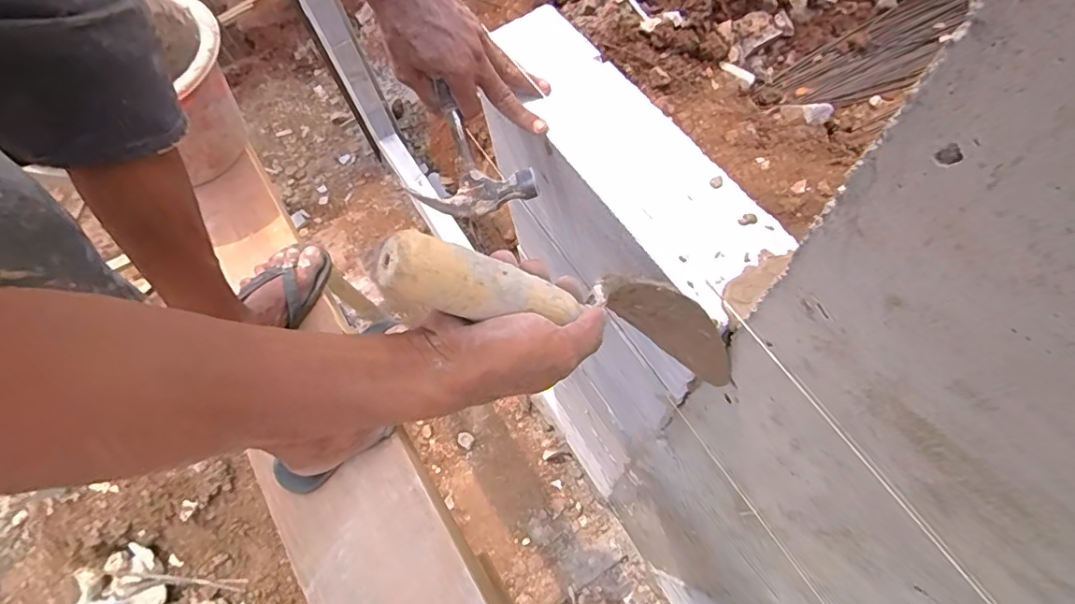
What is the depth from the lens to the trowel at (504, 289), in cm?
34.2
